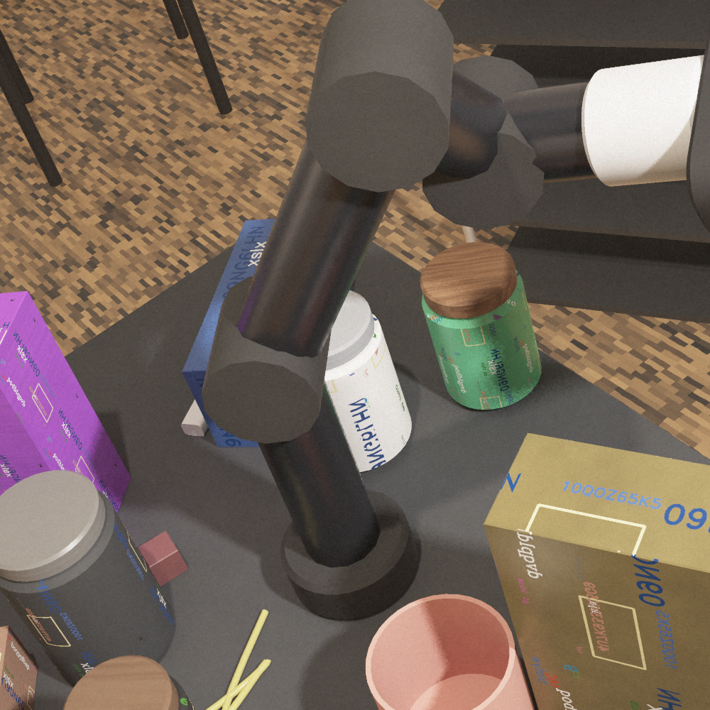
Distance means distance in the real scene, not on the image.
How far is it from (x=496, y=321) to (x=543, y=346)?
1.180 metres

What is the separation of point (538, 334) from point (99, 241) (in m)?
0.934

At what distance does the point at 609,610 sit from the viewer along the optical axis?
0.661 meters

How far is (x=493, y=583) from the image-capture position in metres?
0.869

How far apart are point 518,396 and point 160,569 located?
0.279 m

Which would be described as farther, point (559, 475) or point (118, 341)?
point (118, 341)

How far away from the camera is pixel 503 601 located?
0.857 m

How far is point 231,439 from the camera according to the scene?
3.319 feet

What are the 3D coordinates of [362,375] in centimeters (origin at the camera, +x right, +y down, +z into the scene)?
(0.5, 1.4, 90.4)

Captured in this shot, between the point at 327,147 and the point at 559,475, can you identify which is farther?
the point at 559,475

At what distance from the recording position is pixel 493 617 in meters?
0.755

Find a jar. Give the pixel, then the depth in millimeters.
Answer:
(78,575), 810 millimeters

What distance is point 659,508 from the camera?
2.083ft

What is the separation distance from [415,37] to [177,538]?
46.9 centimetres

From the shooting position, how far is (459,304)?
908 mm

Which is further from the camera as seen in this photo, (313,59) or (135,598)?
(313,59)

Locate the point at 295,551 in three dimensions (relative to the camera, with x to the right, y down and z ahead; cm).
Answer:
(-3.9, 12.8, 88.4)

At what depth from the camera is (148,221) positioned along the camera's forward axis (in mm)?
2595
